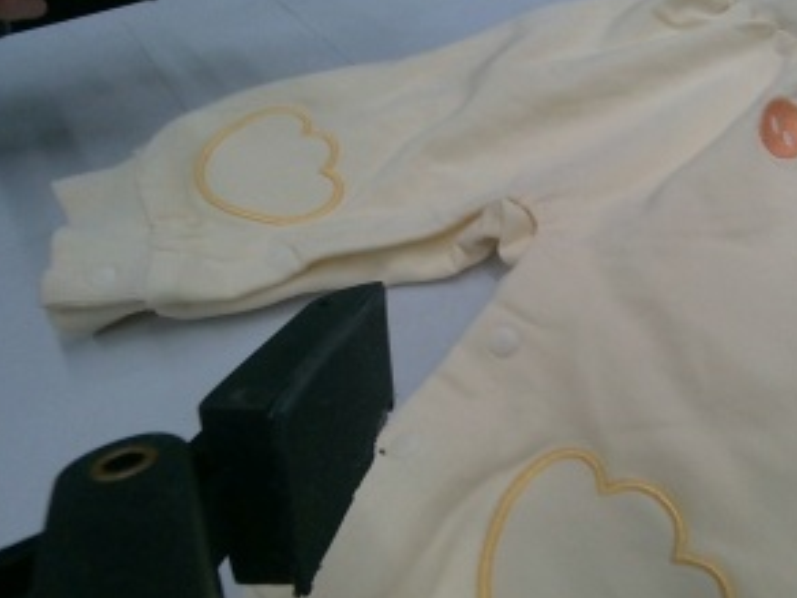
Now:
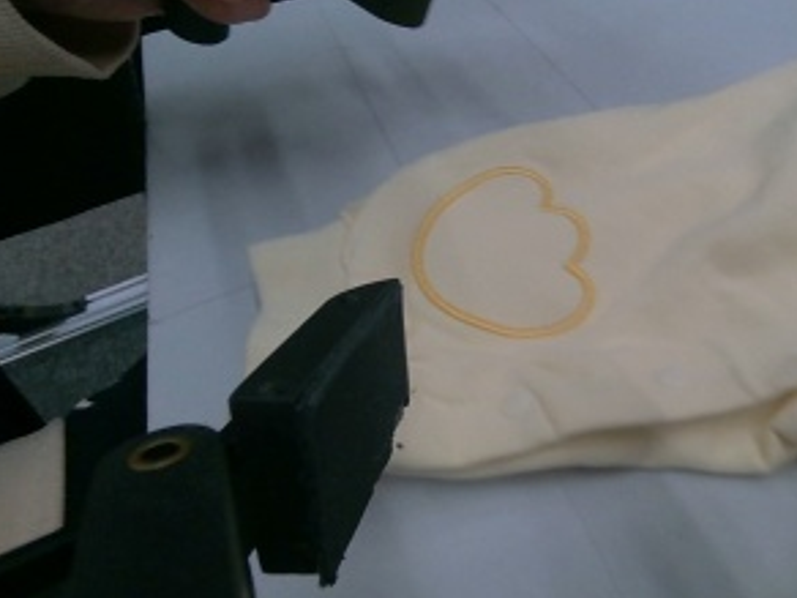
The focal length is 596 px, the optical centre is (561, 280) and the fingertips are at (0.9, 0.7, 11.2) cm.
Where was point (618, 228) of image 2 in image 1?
[362, 142]
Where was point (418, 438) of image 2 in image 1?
[197, 281]
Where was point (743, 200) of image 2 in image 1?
[453, 112]
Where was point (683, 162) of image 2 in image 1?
[414, 94]
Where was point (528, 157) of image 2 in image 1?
[291, 99]
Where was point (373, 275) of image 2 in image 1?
[164, 192]
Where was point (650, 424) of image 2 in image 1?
[371, 250]
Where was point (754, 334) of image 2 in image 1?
[454, 193]
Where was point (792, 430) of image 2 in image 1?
[466, 239]
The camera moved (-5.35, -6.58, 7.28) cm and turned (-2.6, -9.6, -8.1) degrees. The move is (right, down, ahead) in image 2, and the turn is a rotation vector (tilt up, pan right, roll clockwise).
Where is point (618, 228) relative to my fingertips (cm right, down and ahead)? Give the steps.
Match in image 1: (362, 142)
Lens distortion: small
With the camera's turn undone = (362, 142) rotated by (2.6, 9.6, 8.1) degrees = (488, 100)
Shift in x = 488 - 618 = -130 px
Pixels from centre = 488 - 561 = -73 px
Depth = (focal length * move right - pixels from centre * move ahead) / shift = (596 * (-5.35) - (-73) * 7.28) / (-130) = (-3188.6 - (-531.44)) / (-130) = -2657.16 / (-130) = 20.4 cm
Right of the camera = (x - centre x) * depth / focal length = (618 - 561) * 20.4 / 596 = 2.0 cm
Down from the camera = (y - centre y) * depth / focal length = (228 - 280) * 20.4 / 596 = -1.8 cm
From the fingertips = (right, down, depth) - fingertips = (2.0, -1.8, 20.4) - (0.9, 0.7, 11.2) = (1.1, -2.5, 9.2) cm
Between the fingers? no
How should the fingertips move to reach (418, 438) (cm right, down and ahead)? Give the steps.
Match in image 1: (197, 281)
Lens distortion: small
With the camera's turn undone = (197, 281) rotated by (2.6, 9.6, 8.1) degrees = (326, 214)
Shift in y = 214 - 438 = -224 px
Pixels from centre = 214 - 280 = -66 px
Depth = (focal length * move down - pixels from centre * move ahead) / shift = (596 * (-6.58) - (-66) * 7.28) / (-224) = (-3921.68 - (-480.48)) / (-224) = -3441.2 / (-224) = 15.4 cm
Right of the camera = (x - centre x) * depth / focal length = (418 - 561) * 15.4 / 596 = -3.7 cm
Down from the camera = (y - centre y) * depth / focal length = (438 - 280) * 15.4 / 596 = 4.1 cm
From the fingertips = (right, down, depth) - fingertips = (-3.7, 4.1, 15.4) - (0.9, 0.7, 11.2) = (-4.6, 3.4, 4.2) cm
Between the fingers? no
